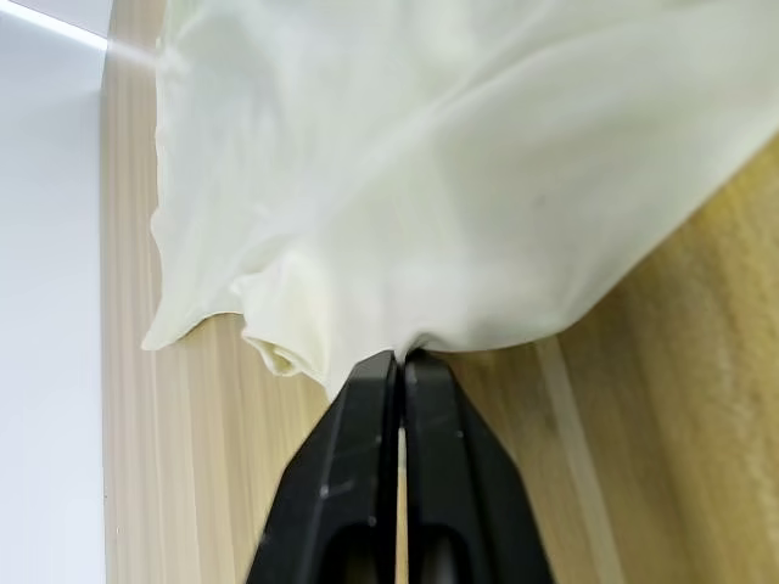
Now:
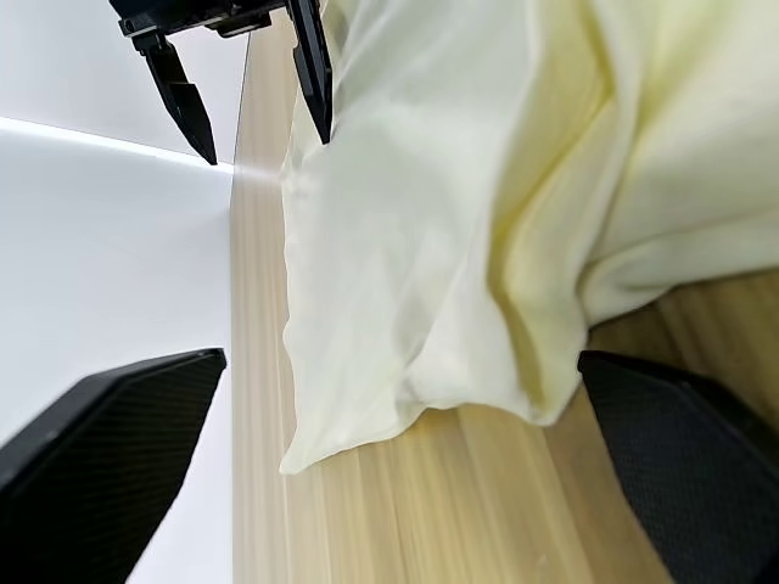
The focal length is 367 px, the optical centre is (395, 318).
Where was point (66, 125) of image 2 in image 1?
out of view
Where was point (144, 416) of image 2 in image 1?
on the gripper
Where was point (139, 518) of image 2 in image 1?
on the gripper
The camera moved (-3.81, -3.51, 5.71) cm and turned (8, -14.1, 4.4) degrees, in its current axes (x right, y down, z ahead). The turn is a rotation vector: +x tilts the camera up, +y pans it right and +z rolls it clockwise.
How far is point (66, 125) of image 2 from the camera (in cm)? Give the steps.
Same point in image 1: out of view, so can't triangulate
Depth by eye ~ 77.0 cm
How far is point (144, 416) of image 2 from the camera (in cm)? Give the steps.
Same point in image 1: it moves with the camera, so can't triangulate
Depth by eye ~ 6.5 cm
